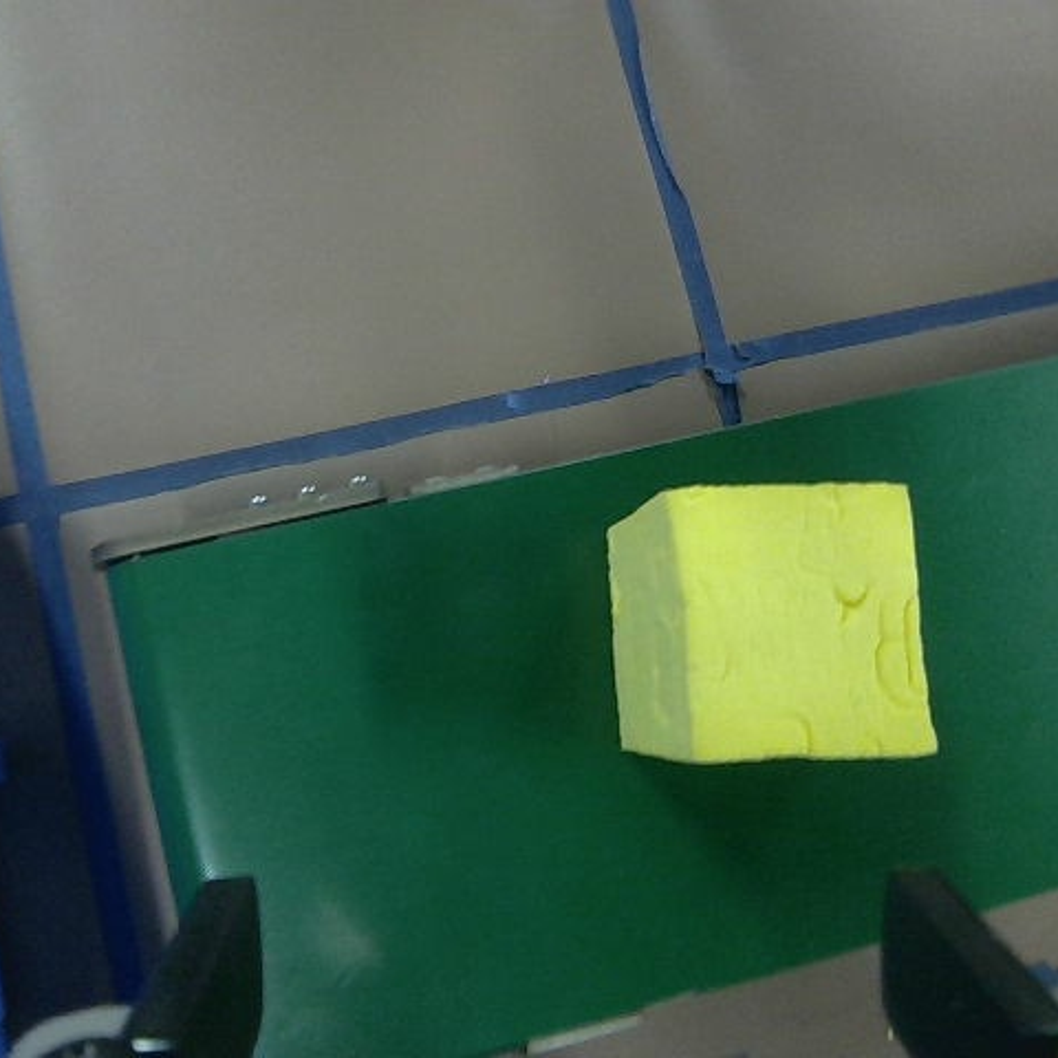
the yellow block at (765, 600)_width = 7.7 centimetres
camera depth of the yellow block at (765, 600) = 22.2 centimetres
